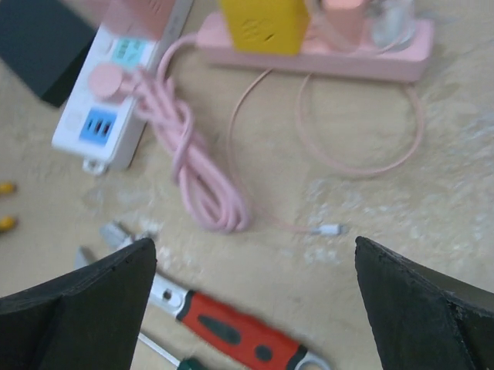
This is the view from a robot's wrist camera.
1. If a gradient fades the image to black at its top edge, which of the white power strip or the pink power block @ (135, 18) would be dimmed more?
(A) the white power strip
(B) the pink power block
B
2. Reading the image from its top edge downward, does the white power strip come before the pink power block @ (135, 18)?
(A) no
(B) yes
A
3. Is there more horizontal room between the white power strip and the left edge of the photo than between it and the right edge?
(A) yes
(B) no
B
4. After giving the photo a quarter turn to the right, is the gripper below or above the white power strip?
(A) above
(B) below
B
